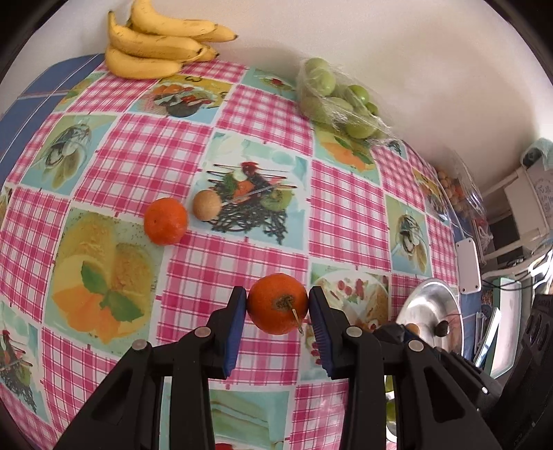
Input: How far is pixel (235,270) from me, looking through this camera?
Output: Approximately 17.6 centimetres.
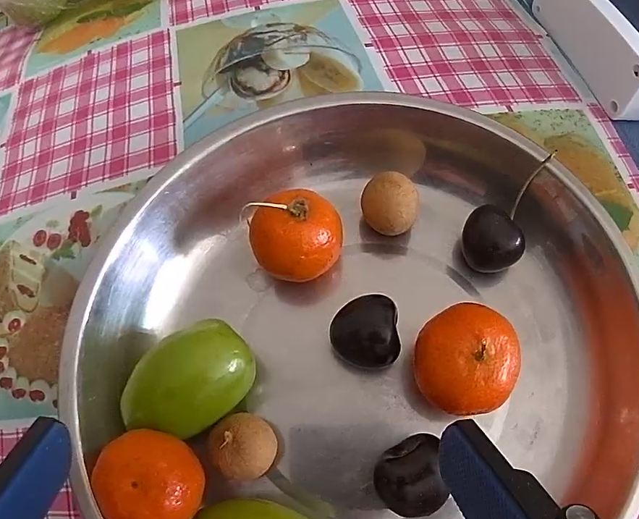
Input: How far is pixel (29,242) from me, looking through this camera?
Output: Approximately 20.3 centimetres.
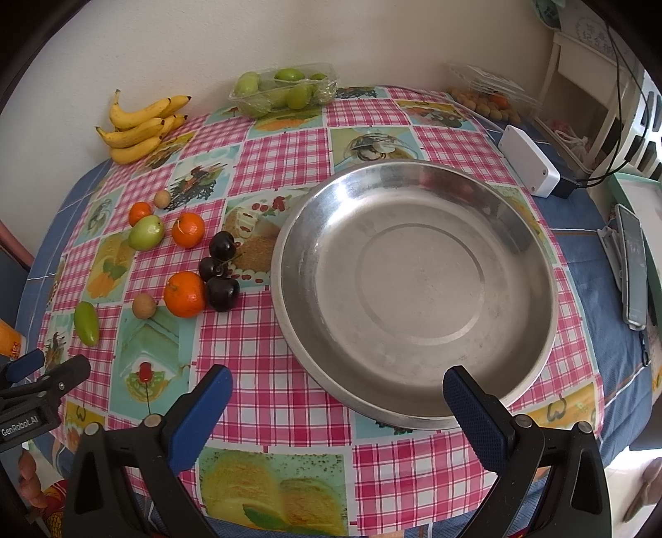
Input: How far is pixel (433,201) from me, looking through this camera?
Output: Approximately 23.4 centimetres.
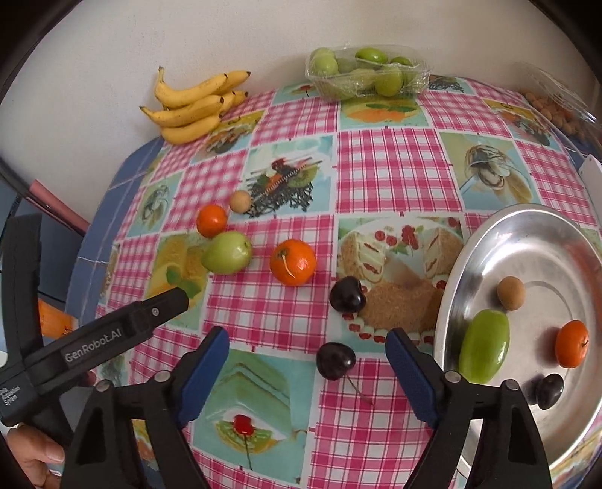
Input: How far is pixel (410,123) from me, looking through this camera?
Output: Approximately 22.6 centimetres.
